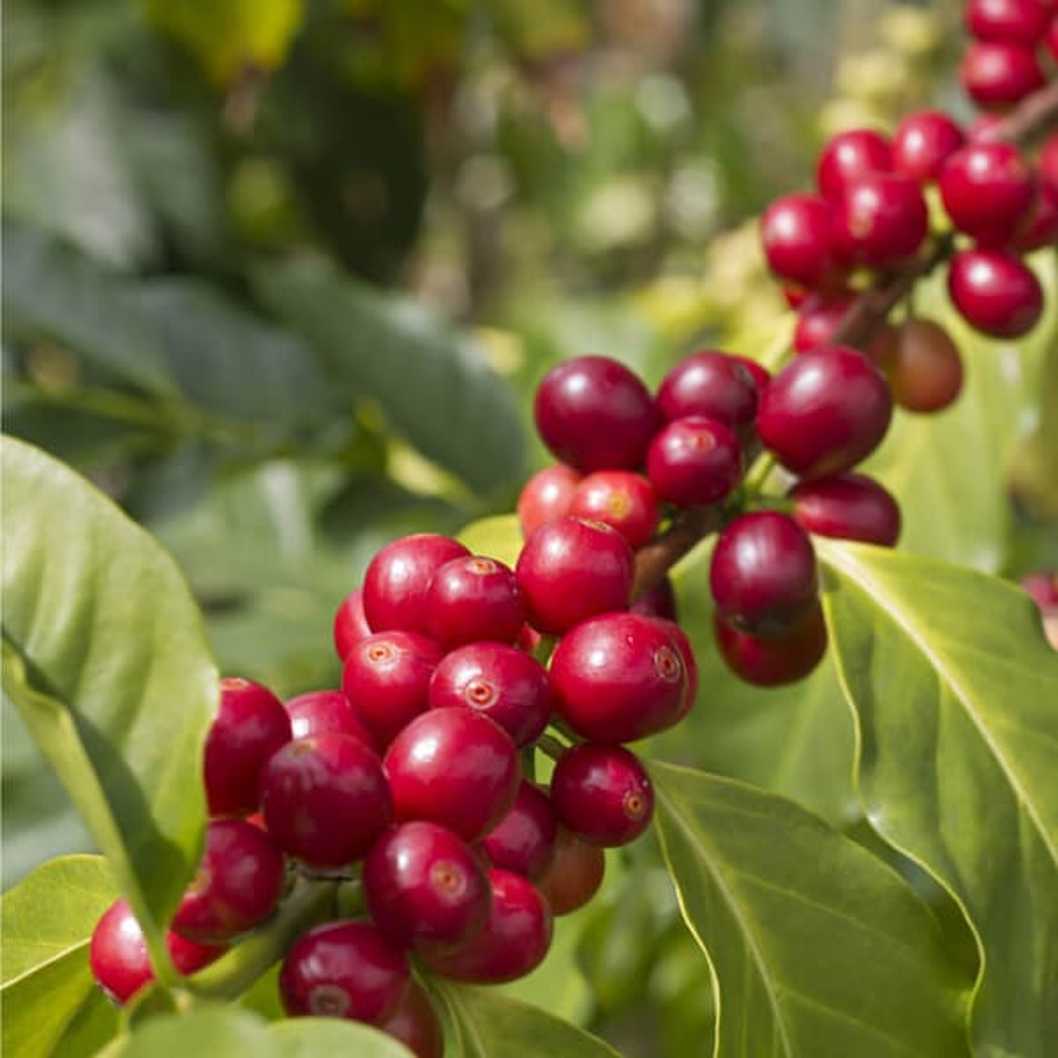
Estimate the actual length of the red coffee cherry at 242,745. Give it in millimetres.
14 mm
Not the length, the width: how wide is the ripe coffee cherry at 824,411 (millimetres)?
15 mm
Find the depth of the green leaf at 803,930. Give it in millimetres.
273 mm
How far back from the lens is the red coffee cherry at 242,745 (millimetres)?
246 mm
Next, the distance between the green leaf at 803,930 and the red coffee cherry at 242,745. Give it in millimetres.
70 mm
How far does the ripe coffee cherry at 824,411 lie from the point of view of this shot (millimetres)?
292 mm
